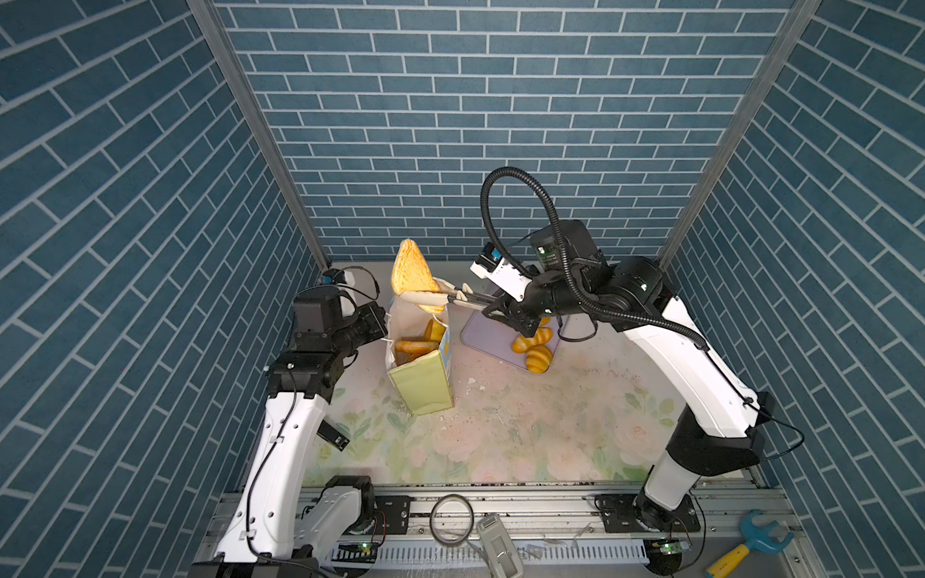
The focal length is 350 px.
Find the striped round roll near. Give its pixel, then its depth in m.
(538, 358), 0.951 m
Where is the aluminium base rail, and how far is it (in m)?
(545, 526), 0.739 m
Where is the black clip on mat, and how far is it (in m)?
(326, 431), 0.841 m
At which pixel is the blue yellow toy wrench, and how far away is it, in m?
(762, 538), 0.705 m
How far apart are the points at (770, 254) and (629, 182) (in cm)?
40.2
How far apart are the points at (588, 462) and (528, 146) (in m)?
0.810
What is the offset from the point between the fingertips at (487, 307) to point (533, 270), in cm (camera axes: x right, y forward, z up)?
7.1, -5.8, 6.0
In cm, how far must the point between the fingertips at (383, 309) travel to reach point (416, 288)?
13.4
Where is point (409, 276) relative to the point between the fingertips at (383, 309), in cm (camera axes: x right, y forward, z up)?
7.5, -10.3, 6.5
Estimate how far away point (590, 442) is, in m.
0.856
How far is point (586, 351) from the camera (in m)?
1.022
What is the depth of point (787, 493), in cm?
77.4
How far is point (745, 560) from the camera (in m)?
0.690
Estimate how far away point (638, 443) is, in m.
0.860
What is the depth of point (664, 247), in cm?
122.3
